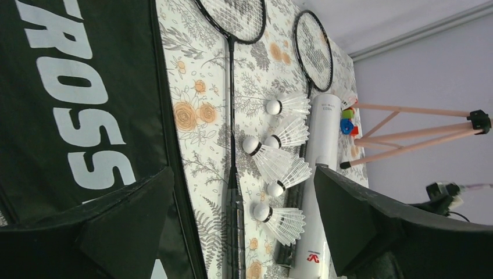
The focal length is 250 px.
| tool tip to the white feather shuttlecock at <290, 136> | 30.5 centimetres. |
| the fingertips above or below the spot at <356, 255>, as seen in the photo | Above. |
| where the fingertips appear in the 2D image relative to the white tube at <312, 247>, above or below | Above. |
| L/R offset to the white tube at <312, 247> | 11.1 centimetres right. |
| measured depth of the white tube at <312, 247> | 41.7 centimetres. |
